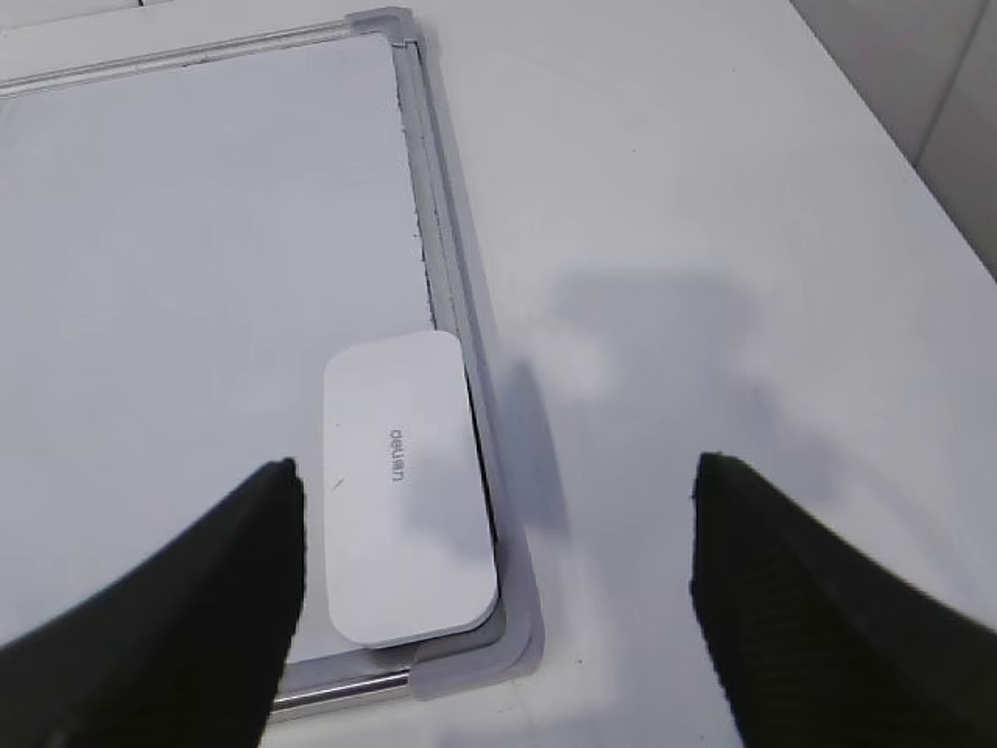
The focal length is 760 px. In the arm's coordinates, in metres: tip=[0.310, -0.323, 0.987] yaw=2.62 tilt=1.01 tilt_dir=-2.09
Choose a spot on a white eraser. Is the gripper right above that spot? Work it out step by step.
White eraser: pixel (402, 485)
Where the gripper would land: (493, 702)
Error right in the picture ≈ -0.034 m
Error up in the picture ≈ 0.071 m
Picture right, in the arm's axes = (cos(yaw), sin(yaw)) = (cos(2.62), sin(2.62)) = (-0.867, 0.498)
Picture up, in the arm's axes = (-sin(yaw), cos(yaw)) = (-0.498, -0.867)
Move = error right × picture right + error up × picture up = -0.034 × (-0.867, 0.498) + 0.071 × (-0.498, -0.867) = (-0.006, -0.078) m
Goal = tip + move = (0.310, -0.323) + (-0.006, -0.078) = (0.304, -0.401) m
Distance to move = √((-0.006)² + (-0.078)²) = 0.078 m
Lined up (within 0.02 m)? 0.078 ≥ 0.02, so no
